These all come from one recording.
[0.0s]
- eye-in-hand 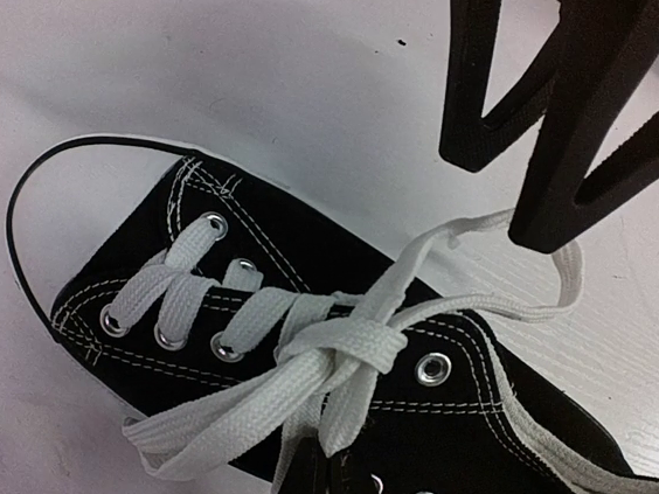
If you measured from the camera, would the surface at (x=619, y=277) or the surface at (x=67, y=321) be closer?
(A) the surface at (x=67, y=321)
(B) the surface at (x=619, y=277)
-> A
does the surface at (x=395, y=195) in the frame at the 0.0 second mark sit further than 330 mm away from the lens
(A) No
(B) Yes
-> A
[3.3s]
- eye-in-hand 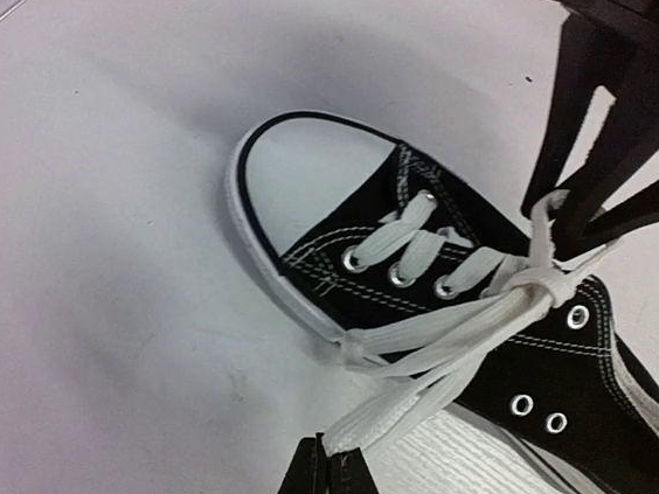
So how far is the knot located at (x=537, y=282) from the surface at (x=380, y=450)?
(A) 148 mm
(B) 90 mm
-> B
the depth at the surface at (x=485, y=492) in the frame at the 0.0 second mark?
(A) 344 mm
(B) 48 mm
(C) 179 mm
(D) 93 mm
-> D
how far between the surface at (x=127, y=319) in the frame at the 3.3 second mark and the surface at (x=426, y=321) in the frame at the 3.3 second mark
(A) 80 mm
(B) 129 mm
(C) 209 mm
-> B
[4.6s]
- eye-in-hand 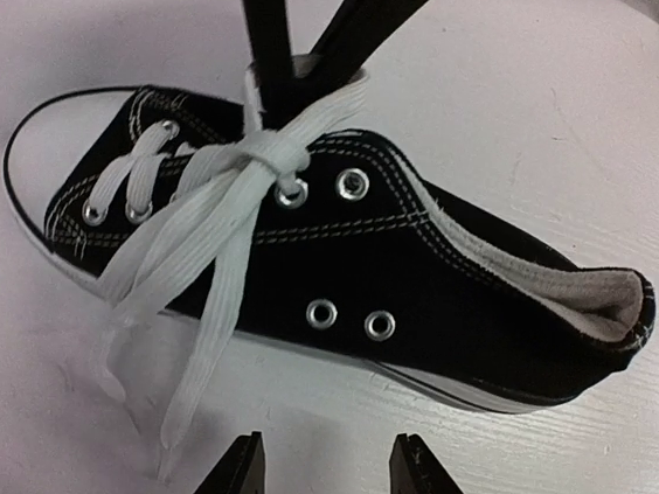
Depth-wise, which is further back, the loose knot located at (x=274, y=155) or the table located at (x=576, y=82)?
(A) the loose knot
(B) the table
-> B
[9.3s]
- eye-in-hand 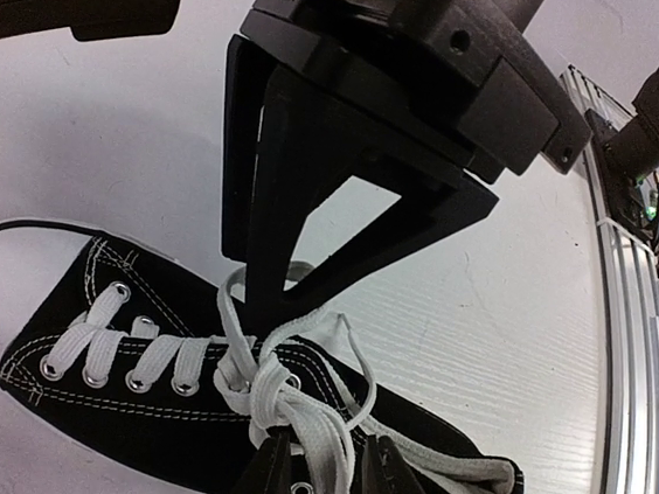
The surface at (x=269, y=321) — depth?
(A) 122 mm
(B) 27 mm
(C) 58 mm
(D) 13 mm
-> A
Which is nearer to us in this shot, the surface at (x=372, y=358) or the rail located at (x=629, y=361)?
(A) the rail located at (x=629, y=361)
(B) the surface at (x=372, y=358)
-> B
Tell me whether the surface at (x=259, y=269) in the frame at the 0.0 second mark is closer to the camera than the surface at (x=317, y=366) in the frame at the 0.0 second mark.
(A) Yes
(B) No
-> B
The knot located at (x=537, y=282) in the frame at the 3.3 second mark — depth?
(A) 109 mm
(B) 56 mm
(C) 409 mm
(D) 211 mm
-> A
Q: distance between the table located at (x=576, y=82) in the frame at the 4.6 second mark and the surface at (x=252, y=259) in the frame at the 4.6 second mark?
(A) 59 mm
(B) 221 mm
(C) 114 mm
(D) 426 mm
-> B
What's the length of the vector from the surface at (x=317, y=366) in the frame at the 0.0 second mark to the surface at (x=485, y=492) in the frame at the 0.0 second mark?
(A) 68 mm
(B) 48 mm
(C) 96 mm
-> A
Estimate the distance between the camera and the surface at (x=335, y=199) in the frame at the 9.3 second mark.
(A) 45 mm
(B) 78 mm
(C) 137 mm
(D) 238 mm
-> D
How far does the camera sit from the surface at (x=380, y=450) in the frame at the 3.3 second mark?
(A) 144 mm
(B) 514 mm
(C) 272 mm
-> A
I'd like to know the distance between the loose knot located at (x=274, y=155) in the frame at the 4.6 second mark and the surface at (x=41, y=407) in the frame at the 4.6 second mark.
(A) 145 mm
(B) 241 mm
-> A
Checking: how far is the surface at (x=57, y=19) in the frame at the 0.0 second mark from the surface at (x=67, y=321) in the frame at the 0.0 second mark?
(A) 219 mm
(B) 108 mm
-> A
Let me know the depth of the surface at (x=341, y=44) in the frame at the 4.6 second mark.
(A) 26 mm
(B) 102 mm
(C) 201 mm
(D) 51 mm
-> B
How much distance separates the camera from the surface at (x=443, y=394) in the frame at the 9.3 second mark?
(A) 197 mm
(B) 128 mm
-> A
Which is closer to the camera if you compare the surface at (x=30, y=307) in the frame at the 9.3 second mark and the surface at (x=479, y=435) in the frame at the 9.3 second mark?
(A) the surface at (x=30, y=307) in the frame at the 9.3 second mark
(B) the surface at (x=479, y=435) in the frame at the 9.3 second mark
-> A
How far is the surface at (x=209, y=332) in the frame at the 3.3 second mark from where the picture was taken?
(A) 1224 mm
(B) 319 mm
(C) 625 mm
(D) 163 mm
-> D
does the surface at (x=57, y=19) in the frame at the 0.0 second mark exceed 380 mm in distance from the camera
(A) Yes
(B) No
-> B
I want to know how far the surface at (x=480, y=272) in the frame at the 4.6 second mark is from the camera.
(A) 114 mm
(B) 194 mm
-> A
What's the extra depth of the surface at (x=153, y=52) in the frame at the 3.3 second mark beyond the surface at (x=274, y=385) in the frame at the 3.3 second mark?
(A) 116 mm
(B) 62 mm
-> B
